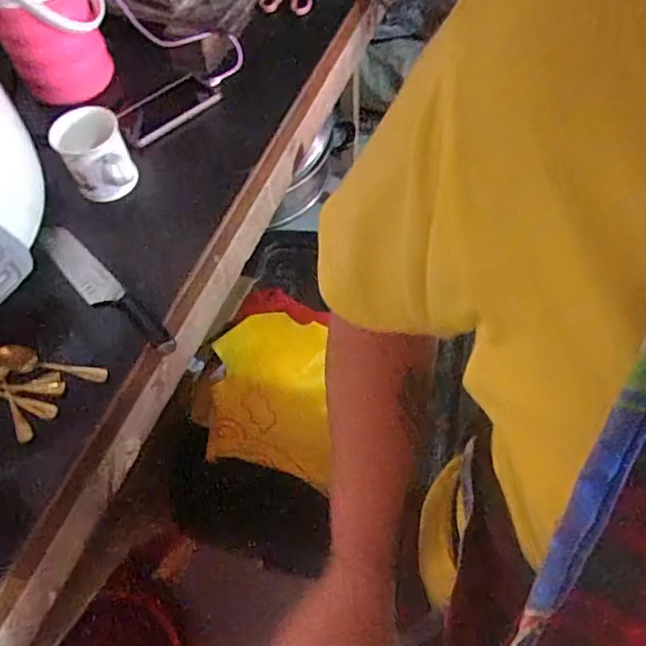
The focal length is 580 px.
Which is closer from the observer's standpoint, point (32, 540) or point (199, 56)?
point (32, 540)

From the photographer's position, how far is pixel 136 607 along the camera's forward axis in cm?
89.2

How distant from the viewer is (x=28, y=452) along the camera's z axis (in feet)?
2.13

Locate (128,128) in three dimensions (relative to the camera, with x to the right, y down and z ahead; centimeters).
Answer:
(-31.1, -31.0, 92.1)

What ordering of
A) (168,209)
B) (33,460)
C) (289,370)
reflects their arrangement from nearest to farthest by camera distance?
(33,460) → (289,370) → (168,209)

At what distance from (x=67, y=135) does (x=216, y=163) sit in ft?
1.06

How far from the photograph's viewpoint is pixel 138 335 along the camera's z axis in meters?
0.74

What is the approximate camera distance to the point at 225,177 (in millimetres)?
1083

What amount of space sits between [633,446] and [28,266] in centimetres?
70.3

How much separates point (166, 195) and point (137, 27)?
0.27m

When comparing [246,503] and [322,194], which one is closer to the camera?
[246,503]

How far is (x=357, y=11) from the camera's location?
3.361 feet

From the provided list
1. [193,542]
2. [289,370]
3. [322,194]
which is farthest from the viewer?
[322,194]

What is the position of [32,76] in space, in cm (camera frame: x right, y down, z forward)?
(-44.2, -37.5, 87.8)

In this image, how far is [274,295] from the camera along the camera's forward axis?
0.96 meters

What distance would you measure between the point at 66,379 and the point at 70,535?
18.7cm

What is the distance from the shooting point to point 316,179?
4.773 ft

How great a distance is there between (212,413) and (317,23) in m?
0.73

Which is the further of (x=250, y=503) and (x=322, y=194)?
(x=322, y=194)

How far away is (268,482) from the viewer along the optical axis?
0.94 m

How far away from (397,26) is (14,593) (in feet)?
5.09

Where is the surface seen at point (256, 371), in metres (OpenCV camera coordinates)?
(-0.095, 0.070, 0.829)

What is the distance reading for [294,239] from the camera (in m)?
1.20
